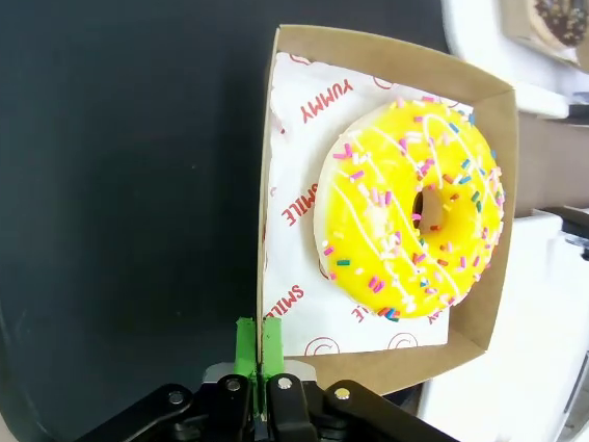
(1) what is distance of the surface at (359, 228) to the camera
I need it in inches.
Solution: 4.7
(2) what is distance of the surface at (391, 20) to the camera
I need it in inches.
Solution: 7.4
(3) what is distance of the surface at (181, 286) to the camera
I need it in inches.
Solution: 6.9
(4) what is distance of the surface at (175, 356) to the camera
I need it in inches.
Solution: 7.1
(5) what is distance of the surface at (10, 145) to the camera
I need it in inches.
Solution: 5.3
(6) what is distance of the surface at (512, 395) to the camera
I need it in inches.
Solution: 12.0
